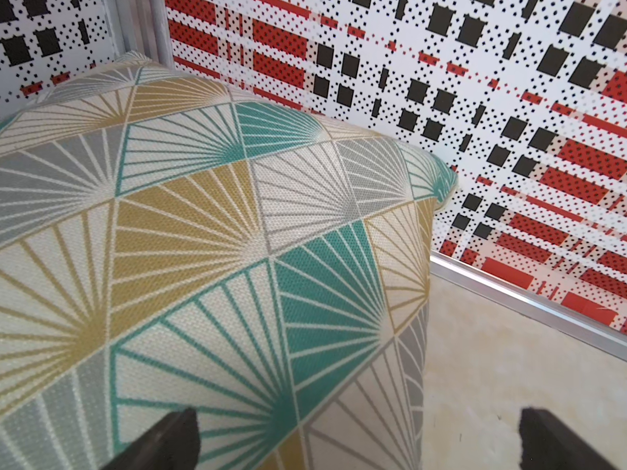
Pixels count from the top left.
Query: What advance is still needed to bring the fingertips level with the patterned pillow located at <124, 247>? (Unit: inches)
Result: 3.1 in
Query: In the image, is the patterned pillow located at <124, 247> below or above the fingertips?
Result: above
